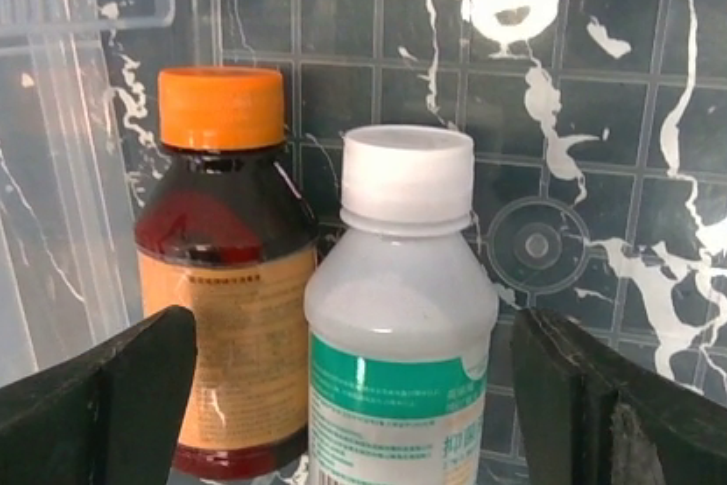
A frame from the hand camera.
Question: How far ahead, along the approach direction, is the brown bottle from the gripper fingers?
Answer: 1.9cm

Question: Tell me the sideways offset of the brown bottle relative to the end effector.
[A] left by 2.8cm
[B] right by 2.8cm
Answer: A

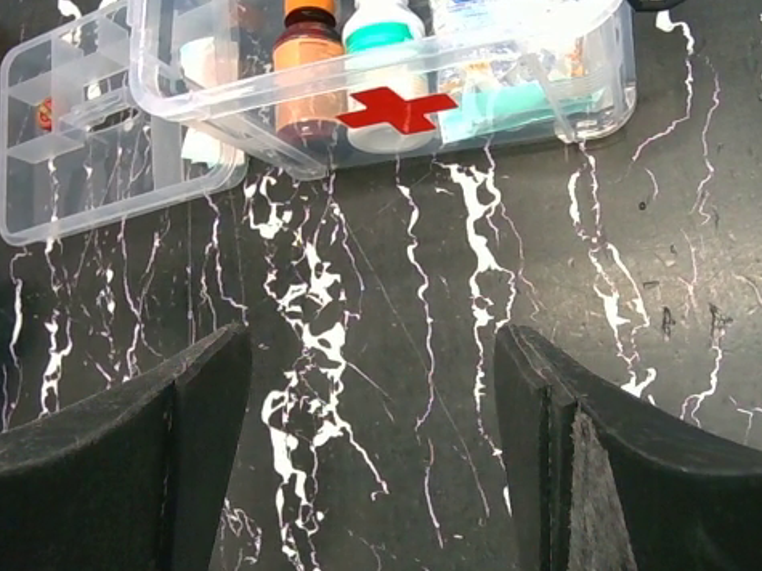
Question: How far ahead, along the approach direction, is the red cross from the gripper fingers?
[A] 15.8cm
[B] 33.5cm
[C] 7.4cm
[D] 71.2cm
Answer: A

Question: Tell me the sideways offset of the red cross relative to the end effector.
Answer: right by 0.1cm

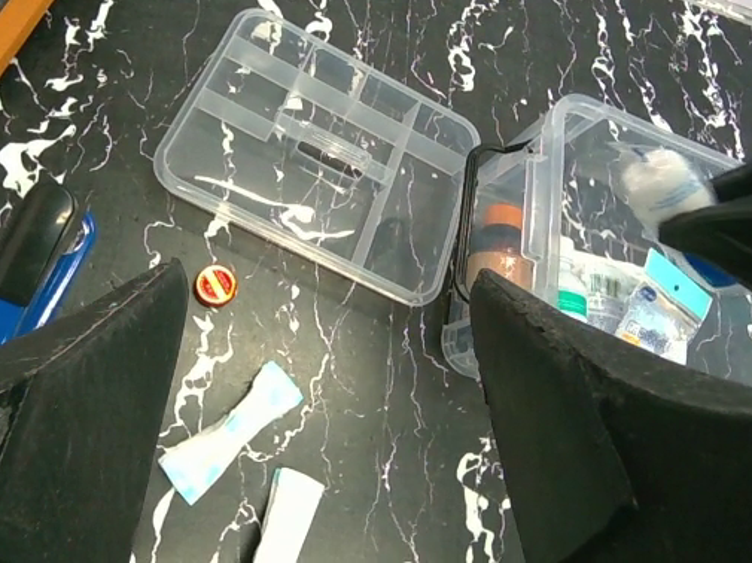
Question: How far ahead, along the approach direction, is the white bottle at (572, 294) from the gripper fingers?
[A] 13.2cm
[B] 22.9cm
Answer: A

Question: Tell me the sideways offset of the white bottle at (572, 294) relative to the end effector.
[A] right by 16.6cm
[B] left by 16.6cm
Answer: A

